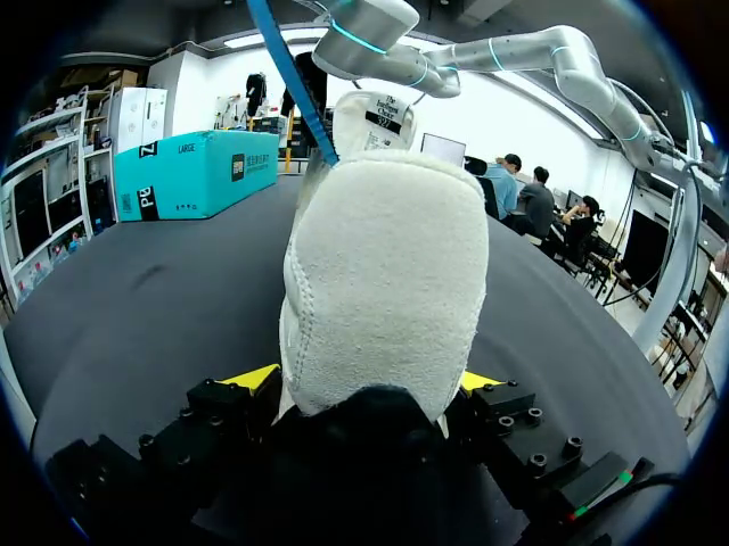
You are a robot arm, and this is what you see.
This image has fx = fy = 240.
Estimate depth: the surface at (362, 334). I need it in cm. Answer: approx. 6.1cm
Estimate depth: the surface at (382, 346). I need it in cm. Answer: approx. 6.1cm
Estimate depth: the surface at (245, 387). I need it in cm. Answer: approx. 7.2cm
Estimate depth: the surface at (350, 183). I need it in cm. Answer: approx. 5.9cm
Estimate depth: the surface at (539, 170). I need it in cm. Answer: approx. 199.5cm
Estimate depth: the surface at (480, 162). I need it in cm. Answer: approx. 173.8cm
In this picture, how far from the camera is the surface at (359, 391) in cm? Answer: approx. 6.2cm
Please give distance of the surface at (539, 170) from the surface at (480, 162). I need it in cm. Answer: approx. 106.4cm
